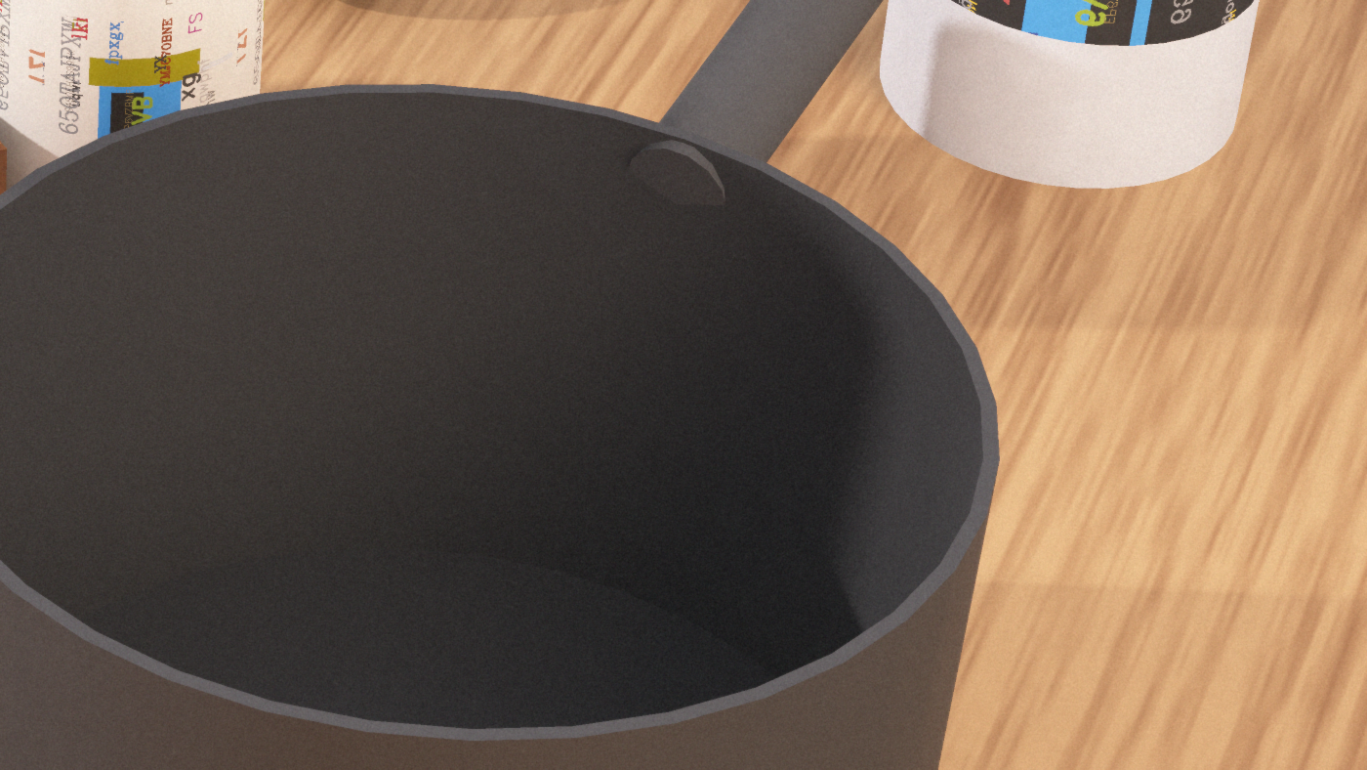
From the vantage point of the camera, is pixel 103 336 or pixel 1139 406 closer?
pixel 103 336

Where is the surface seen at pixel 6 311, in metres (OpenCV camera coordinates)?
(-0.129, -0.014, 0.961)

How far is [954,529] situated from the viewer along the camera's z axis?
37.18 inches

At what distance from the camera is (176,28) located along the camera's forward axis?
1.08m

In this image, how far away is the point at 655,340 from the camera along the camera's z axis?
1.02 meters

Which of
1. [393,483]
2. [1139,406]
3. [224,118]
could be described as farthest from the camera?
[1139,406]

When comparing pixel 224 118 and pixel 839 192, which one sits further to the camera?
pixel 839 192

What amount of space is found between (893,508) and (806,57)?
0.10m

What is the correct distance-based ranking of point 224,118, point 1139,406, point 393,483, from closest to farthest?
point 224,118, point 393,483, point 1139,406

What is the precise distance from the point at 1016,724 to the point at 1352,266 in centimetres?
19.9

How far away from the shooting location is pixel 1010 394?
112.9 cm

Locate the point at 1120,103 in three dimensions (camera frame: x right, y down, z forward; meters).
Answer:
(0.102, -0.066, 1.187)

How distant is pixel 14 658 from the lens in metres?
0.86

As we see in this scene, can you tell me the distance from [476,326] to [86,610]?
0.10m

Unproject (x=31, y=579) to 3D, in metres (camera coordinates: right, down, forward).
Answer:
(-0.130, 0.039, 1.007)

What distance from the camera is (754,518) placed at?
1021 millimetres

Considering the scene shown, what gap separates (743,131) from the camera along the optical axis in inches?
39.22

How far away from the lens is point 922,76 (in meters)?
1.20

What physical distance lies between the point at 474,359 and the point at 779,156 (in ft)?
0.62

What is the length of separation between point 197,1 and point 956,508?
23.0 cm

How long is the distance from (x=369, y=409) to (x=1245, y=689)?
0.626 ft

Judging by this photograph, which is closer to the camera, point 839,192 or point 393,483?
point 393,483

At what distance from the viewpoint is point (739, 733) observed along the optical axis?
85.4 centimetres
